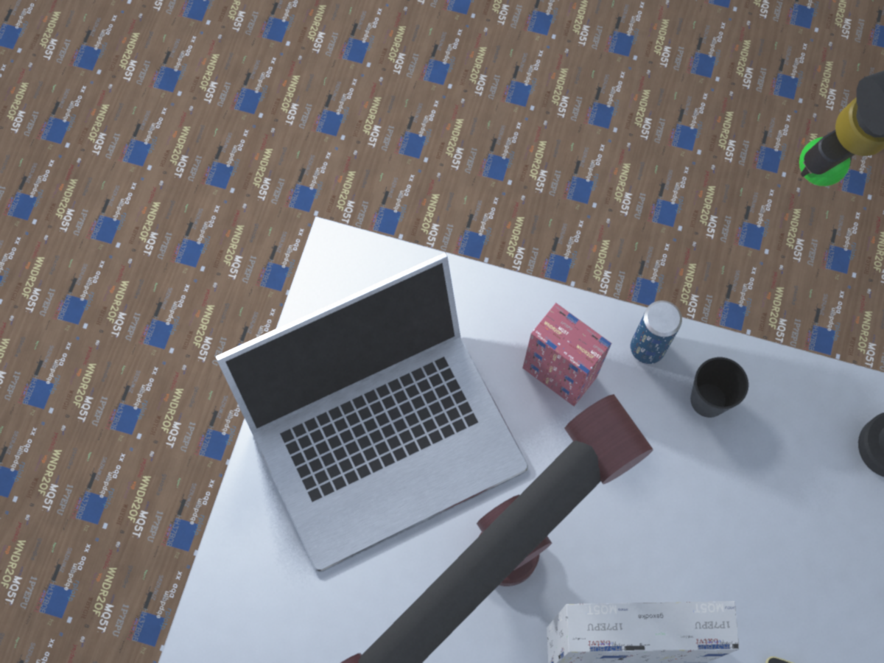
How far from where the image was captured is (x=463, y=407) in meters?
1.872

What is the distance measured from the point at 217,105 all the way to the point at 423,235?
1.759 feet

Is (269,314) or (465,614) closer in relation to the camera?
(465,614)

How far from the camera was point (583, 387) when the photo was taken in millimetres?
1814

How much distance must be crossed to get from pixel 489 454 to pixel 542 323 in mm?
219

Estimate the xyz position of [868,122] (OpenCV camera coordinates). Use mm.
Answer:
(506, -248, 1536)

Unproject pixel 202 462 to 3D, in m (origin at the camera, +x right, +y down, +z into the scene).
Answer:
(-0.468, 0.255, 2.528)

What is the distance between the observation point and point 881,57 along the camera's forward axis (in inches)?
112.09

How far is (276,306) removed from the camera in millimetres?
2636

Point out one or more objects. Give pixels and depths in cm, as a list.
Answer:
- laptop (373, 414): 186.7 cm
- can (656, 331): 178.7 cm

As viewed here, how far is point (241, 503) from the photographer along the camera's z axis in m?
1.834

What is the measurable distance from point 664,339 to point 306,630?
637mm

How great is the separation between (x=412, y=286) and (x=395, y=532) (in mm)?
348

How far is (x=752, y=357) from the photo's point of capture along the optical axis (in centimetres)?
191.7

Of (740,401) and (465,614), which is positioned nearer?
(465,614)

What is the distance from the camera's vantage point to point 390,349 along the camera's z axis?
6.063ft

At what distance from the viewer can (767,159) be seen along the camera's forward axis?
2762 millimetres

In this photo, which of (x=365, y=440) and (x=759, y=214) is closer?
(x=365, y=440)
